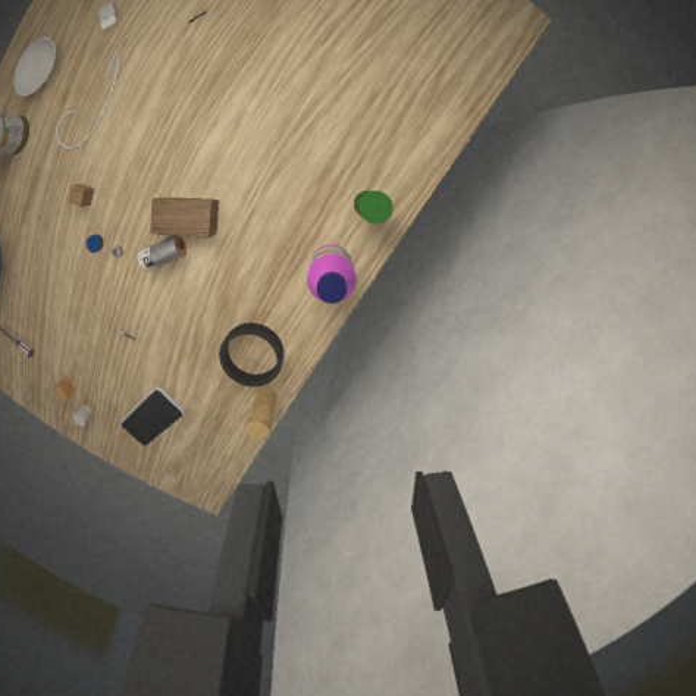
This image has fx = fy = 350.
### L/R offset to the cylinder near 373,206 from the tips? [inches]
1.7 inches right.

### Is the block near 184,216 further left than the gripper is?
Yep.

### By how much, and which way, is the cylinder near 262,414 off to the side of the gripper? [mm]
97 millimetres left.

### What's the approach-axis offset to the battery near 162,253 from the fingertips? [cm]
Approx. 34.8 centimetres.

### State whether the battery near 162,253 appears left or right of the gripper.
Left.

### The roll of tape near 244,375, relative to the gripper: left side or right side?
Left.

